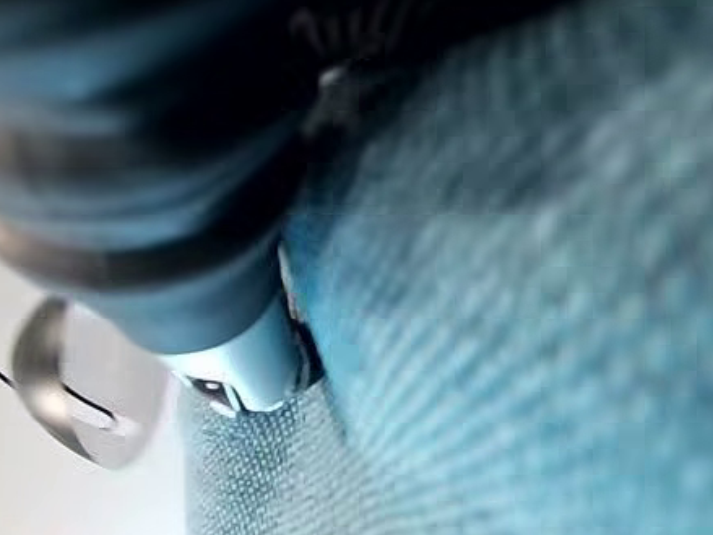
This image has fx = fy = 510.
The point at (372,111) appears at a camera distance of 7.5 centimeters.
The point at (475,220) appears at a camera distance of 6.5 centimeters.
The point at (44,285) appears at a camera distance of 6.5 centimeters.
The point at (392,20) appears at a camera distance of 6.5 centimeters.
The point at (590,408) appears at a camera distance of 6.2 centimeters.
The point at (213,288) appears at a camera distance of 7.0 centimeters.
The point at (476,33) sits 6.7 centimeters from the camera.
